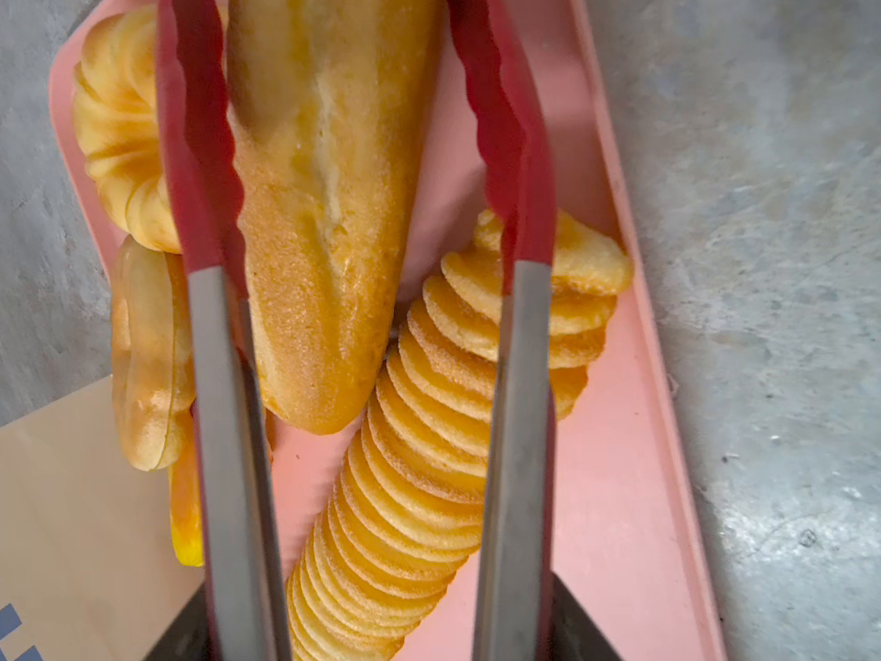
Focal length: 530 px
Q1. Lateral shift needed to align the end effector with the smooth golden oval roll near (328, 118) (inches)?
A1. left: 0.6in

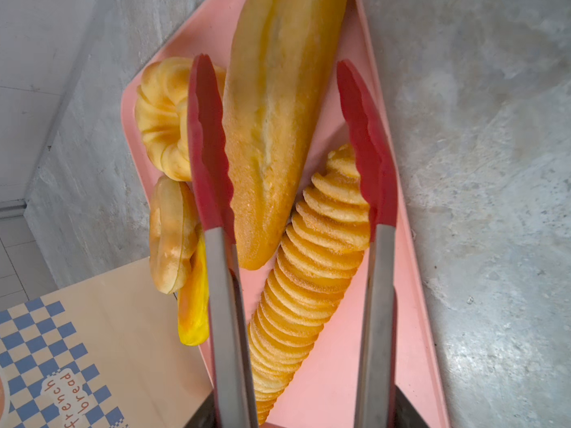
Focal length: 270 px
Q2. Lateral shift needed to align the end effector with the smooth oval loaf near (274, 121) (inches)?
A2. left: 0.8in

